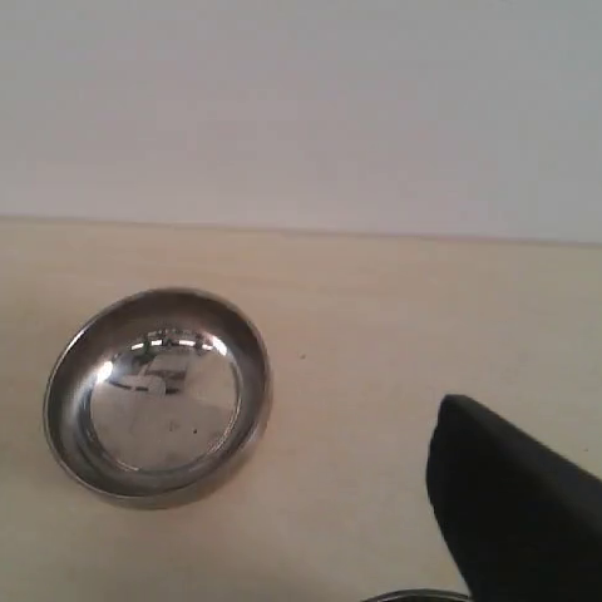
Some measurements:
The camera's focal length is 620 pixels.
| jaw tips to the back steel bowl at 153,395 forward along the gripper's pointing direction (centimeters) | 28 |
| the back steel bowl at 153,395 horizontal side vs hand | left |
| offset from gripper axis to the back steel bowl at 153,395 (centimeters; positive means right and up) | -4, -16 |
